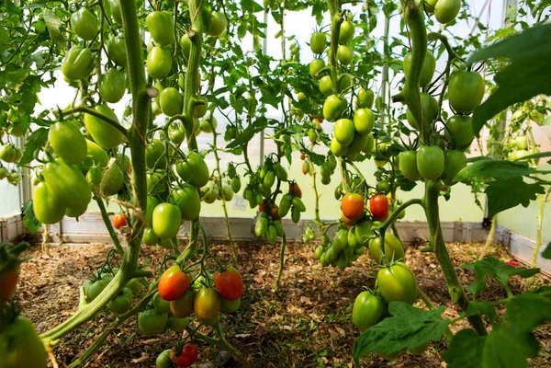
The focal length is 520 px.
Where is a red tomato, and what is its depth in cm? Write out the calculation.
Pixel: (174, 283)
Endpoints: (164, 299), (181, 270)
Apparent span = sqrt((181 - 164)^2 + (299 - 270)^2) = 34 px
Physical span: about 6.3 cm
Distance = focal length * physical span / apparent span = 520 * 6.3 / 34 = 96.4 cm
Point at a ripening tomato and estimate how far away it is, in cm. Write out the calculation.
Pixel: (398, 283)
Endpoints: (381, 269), (415, 300)
Apparent span = sqrt((415 - 381)^2 + (300 - 269)^2) = 46 px
Physical span: about 7.8 cm
Distance = focal length * physical span / apparent span = 520 * 7.8 / 46 = 88.2 cm
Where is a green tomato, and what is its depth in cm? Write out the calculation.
Pixel: (66, 184)
Endpoints: (47, 164), (86, 204)
Apparent span = sqrt((86 - 47)^2 + (204 - 164)^2) = 56 px
Physical span: about 6.8 cm
Distance = focal length * physical span / apparent span = 520 * 6.8 / 56 = 63.1 cm
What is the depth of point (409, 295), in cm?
88.2
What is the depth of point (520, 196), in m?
0.739
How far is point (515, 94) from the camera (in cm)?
44.5
